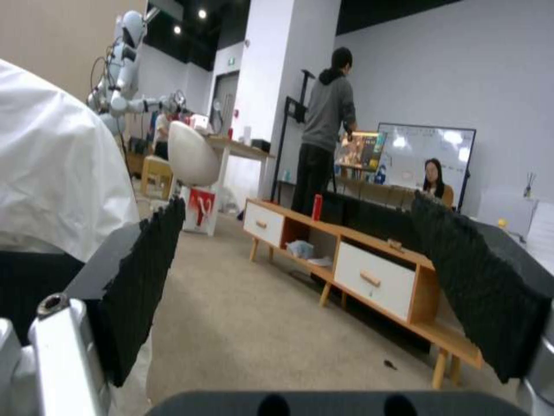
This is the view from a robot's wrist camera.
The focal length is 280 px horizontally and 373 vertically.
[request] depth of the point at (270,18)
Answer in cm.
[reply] Approximately 441.0 centimeters.
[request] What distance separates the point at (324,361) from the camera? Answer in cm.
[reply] Looks like 113.3 centimeters.
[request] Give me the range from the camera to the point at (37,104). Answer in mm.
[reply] Maybe 421 millimeters.
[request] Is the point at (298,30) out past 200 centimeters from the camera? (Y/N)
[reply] Y.
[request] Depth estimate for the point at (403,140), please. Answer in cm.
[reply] 439.7 centimeters from the camera.
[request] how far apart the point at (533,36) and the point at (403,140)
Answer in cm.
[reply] Looks like 169.5 centimeters.
